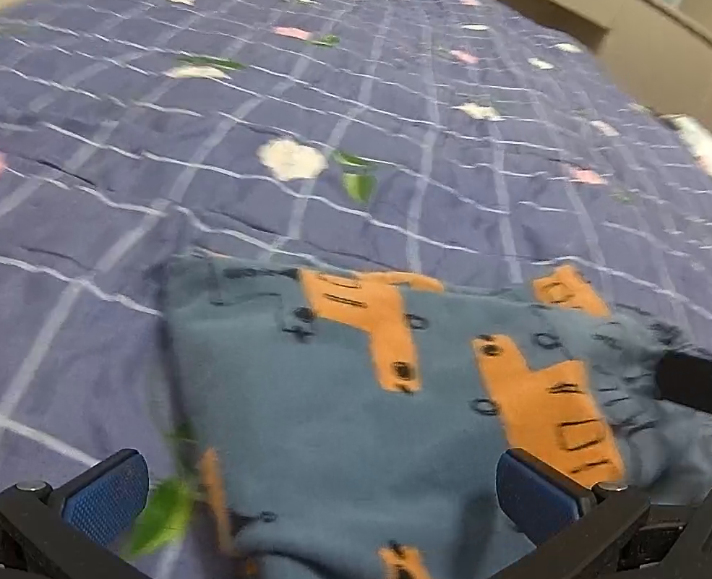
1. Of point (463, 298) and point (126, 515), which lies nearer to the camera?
Point (126, 515).
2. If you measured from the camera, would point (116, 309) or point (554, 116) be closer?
Point (116, 309).
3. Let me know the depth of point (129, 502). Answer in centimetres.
11.7 centimetres.
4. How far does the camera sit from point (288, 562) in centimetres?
11.9 centimetres.
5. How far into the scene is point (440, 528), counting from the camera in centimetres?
13.8 centimetres.
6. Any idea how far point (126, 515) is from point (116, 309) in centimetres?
10.4 centimetres.
